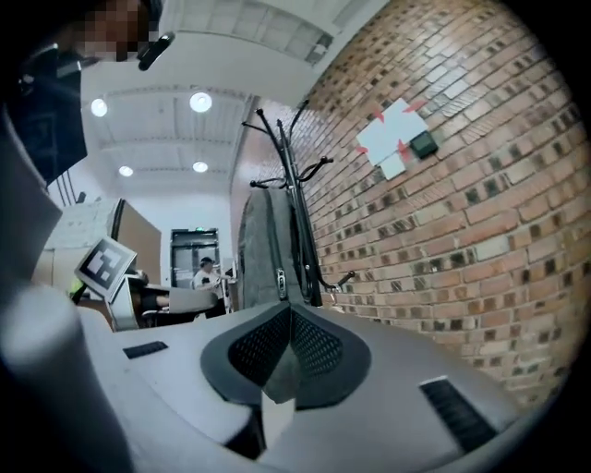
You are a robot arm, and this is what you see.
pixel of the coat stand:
(287,158)
